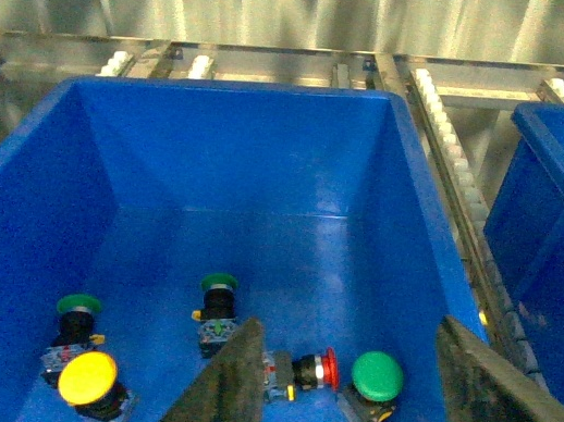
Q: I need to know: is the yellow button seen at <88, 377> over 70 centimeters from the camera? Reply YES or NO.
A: NO.
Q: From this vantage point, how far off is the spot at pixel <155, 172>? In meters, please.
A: Around 0.533 meters.
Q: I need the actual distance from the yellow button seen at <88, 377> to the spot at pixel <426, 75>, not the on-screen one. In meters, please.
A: Around 0.831 meters.
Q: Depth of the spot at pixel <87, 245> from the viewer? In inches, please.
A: Around 18.9 inches.
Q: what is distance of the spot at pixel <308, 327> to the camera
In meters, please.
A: Around 0.429 meters.
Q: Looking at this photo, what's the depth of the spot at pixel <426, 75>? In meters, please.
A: Around 0.895 meters.
